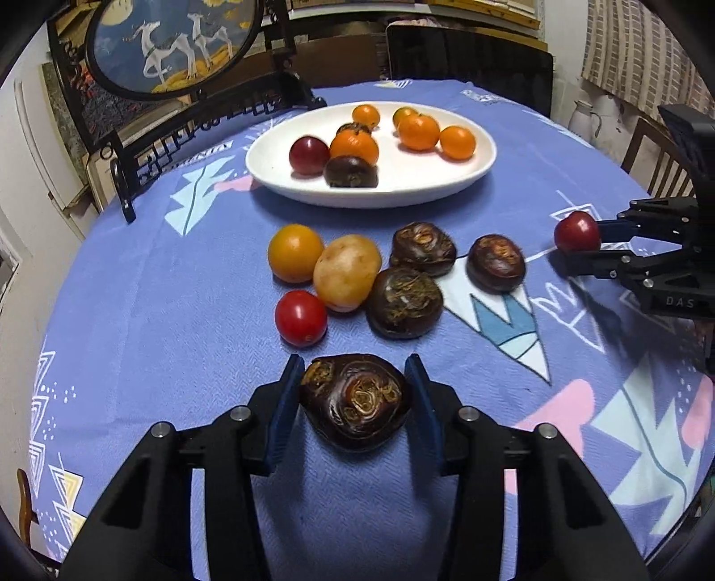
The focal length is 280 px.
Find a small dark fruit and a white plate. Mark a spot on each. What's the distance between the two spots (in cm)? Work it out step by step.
Small dark fruit: pixel (420, 246), depth ≈ 16.1 cm
White plate: pixel (408, 178), depth ≈ 23.3 cm
Gap across the image ≈ 7.8 cm
Depth gap = 23.3 - 16.1 = 7.2 cm
Straight-line distance = sqrt(gap across the image^2 + depth gap^2) = sqrt(7.8^2 + 7.2^2) = 10.6 cm
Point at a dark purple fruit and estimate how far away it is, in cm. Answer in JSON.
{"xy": [356, 398], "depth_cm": 9.8}
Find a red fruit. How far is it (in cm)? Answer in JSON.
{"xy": [577, 233], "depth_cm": 13.8}
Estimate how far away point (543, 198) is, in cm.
21.5
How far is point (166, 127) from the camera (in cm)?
30.0
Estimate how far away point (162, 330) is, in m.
0.166
